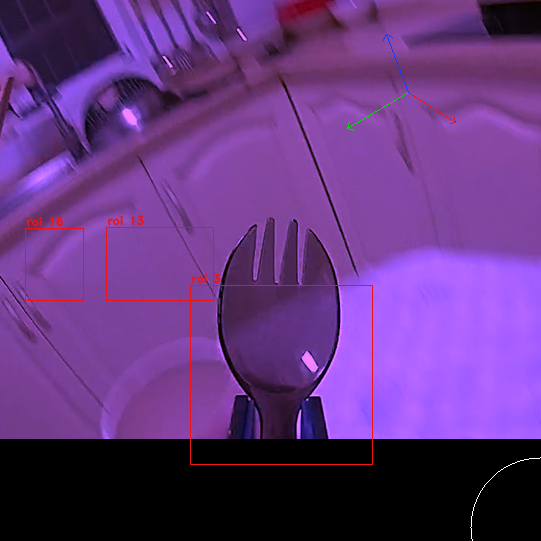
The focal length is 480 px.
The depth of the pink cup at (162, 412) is 242 mm.
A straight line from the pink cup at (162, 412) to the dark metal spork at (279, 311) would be 151 mm long.
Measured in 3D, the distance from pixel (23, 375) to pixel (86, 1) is 1304 mm.
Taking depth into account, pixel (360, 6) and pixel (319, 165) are 648 mm apart.
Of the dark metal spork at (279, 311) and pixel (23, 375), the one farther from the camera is pixel (23, 375).
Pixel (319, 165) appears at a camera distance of 1361 mm.
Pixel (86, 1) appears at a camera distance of 1564 mm.
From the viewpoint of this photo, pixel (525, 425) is 239 mm away.
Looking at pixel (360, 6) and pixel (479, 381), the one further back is pixel (360, 6).
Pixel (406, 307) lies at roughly 379 mm from the camera.
